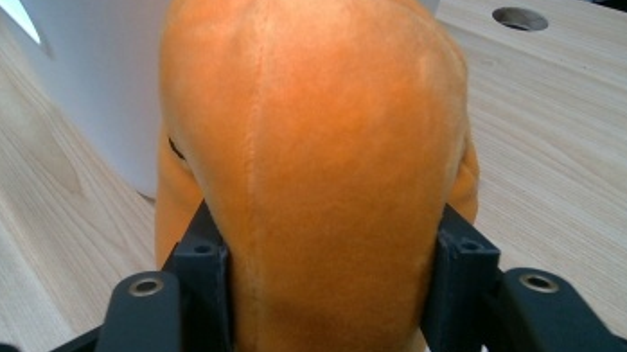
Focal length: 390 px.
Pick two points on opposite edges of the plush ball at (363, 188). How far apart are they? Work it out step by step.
Physical size: about 8.1 cm
Opposite edges: (158, 188), (476, 188)
Apparent size = 476 - 158 = 318 px
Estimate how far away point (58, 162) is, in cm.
23.7
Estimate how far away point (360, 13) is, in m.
0.067
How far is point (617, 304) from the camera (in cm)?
17.9
